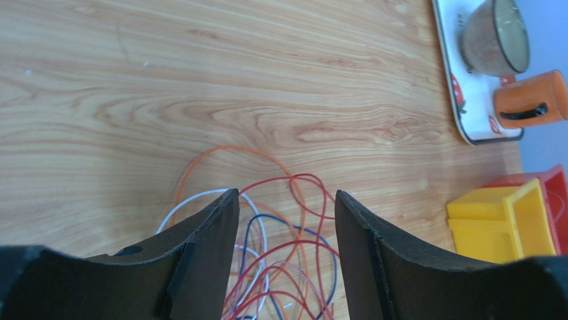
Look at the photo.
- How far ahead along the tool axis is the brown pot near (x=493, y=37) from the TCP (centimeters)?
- 32.7 centimeters
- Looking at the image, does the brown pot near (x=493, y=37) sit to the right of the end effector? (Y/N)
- Y
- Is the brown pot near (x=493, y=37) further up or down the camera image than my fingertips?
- up
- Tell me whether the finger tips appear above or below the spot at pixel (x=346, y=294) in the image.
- above
